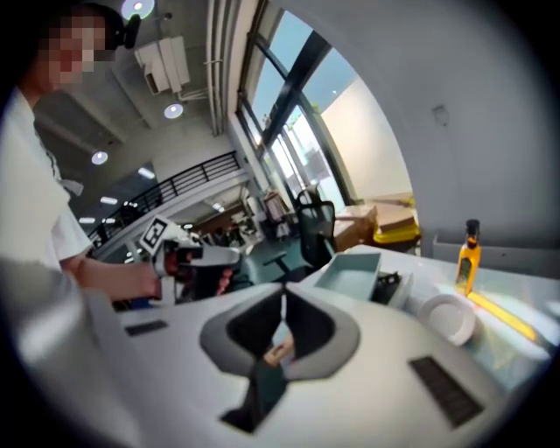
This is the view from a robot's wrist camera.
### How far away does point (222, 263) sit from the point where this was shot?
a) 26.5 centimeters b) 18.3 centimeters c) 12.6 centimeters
b

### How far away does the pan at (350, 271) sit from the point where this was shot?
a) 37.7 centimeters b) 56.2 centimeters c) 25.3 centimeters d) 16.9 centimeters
a

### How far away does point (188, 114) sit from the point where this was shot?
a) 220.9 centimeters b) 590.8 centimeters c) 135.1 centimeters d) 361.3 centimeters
d

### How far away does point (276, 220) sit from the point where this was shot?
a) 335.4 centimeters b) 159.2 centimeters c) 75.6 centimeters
a

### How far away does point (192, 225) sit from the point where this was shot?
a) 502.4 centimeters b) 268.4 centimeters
a

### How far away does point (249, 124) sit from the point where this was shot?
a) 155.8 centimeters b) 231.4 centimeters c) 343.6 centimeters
c

